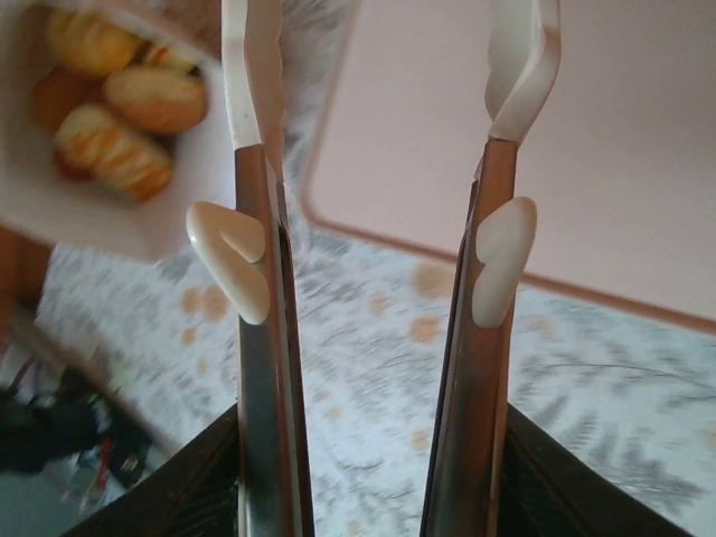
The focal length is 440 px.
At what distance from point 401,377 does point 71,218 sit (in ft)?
1.237

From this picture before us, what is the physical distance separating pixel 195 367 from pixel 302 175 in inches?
9.17

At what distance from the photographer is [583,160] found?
0.277 m

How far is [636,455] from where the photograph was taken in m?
0.250

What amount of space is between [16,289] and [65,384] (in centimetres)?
23.4

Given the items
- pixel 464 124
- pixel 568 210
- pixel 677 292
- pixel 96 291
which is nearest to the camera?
pixel 677 292

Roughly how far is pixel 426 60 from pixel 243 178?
0.978ft

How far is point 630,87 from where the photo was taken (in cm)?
26.7

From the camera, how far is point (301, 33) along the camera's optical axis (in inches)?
16.60

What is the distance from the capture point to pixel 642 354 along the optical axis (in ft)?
0.830

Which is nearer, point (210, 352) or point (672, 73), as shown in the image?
point (672, 73)

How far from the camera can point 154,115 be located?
0.440 metres

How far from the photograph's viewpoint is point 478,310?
8.0 centimetres

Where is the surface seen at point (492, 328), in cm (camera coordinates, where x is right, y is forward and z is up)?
(2.4, 8.0, -1.0)

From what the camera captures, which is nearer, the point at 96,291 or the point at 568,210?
the point at 568,210

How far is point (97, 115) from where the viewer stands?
0.439 meters

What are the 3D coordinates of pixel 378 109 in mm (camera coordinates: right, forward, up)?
(16, 364, 137)

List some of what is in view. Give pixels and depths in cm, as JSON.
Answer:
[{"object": "fake bread", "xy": [157, 99], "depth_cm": 43.1}]
